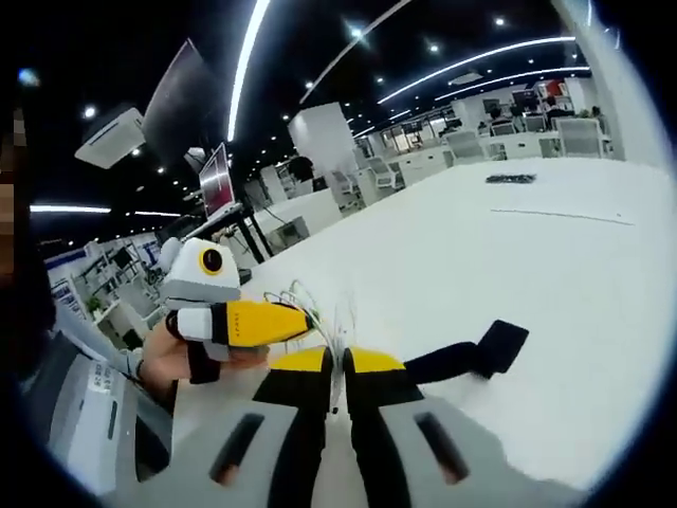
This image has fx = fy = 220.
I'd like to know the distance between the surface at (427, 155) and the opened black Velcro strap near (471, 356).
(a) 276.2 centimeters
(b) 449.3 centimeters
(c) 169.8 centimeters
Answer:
a
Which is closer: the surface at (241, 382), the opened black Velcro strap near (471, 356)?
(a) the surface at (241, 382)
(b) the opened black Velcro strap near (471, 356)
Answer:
b
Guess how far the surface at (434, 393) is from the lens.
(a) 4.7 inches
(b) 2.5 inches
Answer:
a
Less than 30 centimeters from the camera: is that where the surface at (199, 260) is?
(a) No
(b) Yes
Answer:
b
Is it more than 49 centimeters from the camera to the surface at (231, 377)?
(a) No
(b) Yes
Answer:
a
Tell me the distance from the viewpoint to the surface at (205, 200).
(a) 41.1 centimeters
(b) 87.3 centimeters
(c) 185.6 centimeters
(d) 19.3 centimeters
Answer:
b
